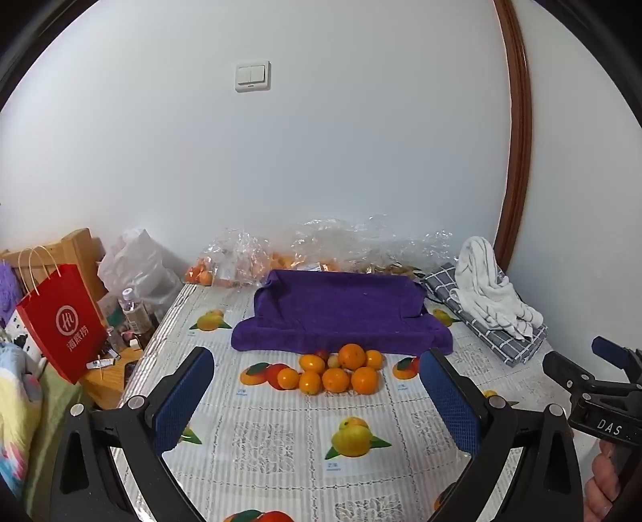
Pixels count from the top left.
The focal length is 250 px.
Q: Which is nearer in depth, point (468, 348) or point (189, 207)?
A: Point (468, 348).
Q: I'd like the distance from the camera to point (414, 333). Use centimeters.
A: 39.9 cm.
Q: how far is point (355, 447) from point (189, 207) in real life
Use centimeters.
A: 67.9 cm.
Q: How far is point (346, 352) from where the picture was taken? Use centimeters.
A: 35.5 cm.
